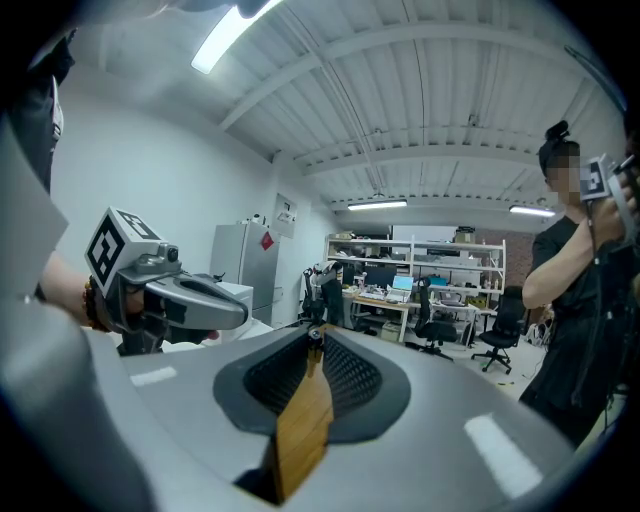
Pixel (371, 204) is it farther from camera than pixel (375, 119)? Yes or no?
yes
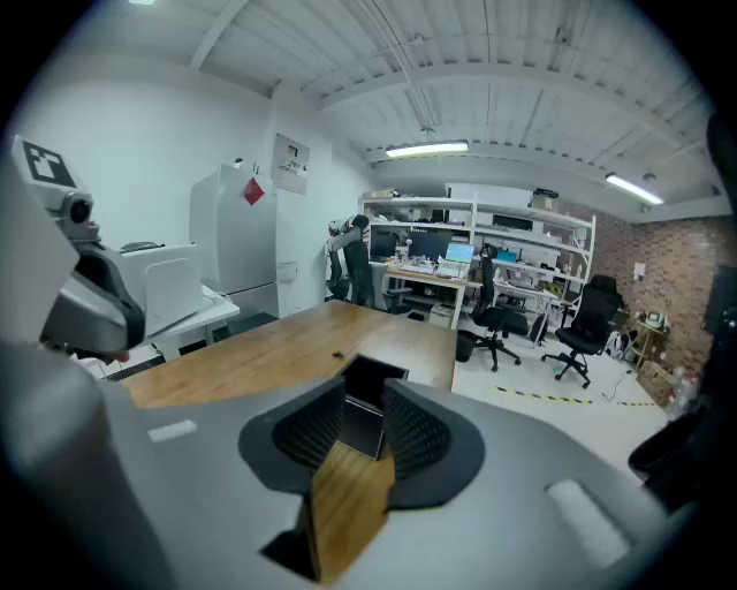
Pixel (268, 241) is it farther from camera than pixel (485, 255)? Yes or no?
no
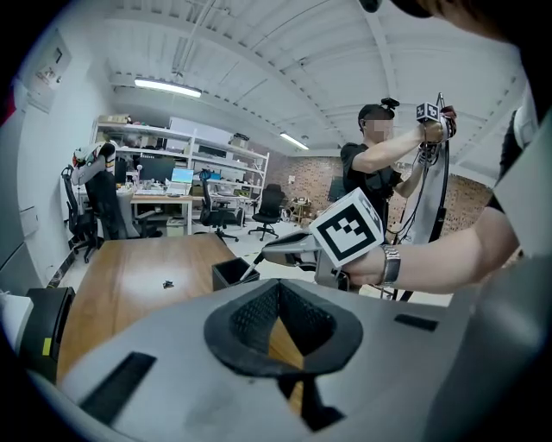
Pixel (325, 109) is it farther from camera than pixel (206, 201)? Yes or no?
yes
